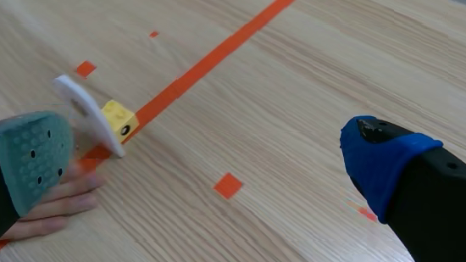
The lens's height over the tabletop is 27.7 cm.
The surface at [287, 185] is 0.0 cm above the tabletop.
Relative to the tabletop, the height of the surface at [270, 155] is 0.0 cm.
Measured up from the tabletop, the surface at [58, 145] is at 18.5 cm.
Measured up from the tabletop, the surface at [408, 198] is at 19.5 cm.
